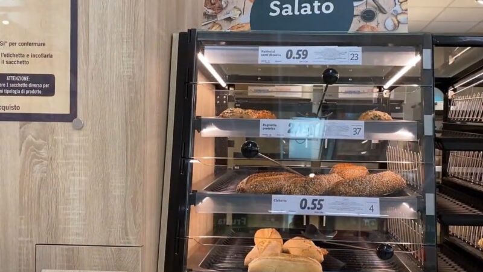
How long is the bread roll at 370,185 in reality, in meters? ~0.20 meters
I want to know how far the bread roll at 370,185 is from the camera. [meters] ~1.69 meters
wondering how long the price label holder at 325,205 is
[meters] ~0.28 meters
